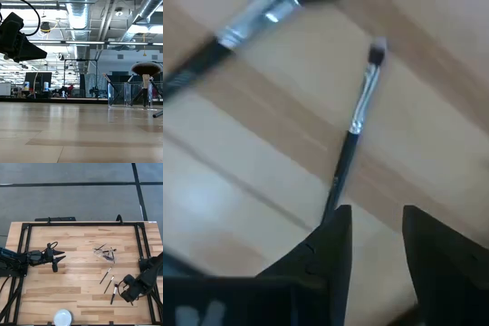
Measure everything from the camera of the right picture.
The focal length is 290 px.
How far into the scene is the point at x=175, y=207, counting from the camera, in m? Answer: about 0.245 m
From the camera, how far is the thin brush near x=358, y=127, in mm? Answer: about 184 mm
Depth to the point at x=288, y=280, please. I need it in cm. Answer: about 3.6 cm
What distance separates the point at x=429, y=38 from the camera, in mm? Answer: about 155 mm
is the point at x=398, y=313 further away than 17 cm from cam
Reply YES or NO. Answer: YES
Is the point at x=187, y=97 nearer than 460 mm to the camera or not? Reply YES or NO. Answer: YES
